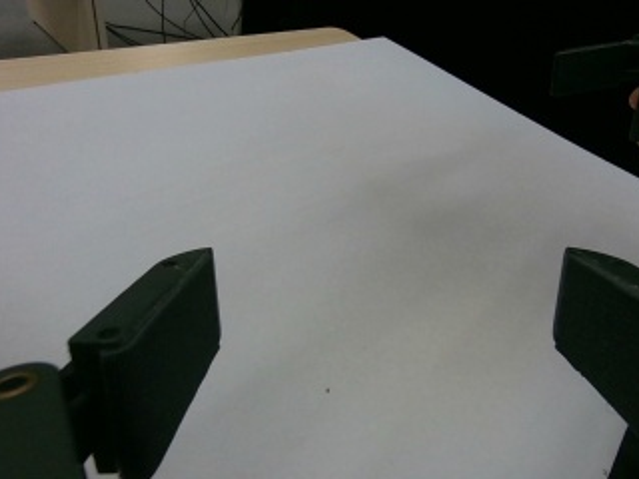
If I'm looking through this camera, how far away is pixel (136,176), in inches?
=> The camera is 13.2 inches from pixel (136,176).
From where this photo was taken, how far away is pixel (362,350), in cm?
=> 26.3 centimeters from the camera.
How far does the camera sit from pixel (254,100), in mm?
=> That's 455 millimeters.
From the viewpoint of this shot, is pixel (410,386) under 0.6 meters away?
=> Yep
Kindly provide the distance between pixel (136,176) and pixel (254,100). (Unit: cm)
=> 16.8 centimeters or so.
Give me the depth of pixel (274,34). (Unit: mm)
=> That's 655 millimeters.
